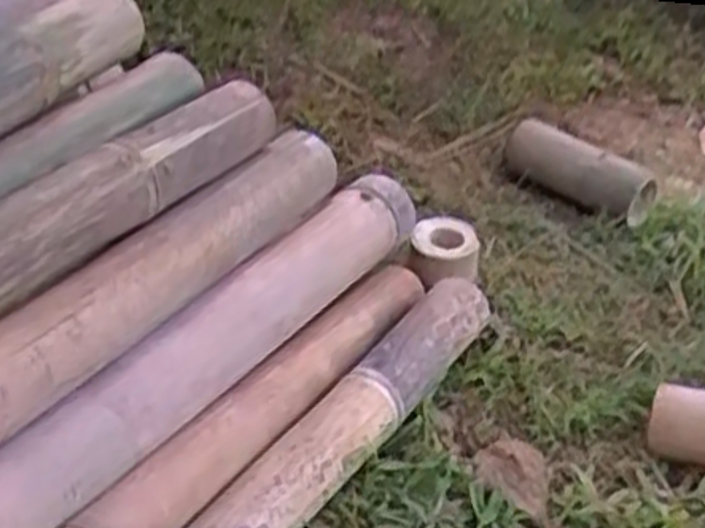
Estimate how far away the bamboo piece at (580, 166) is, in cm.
127.2
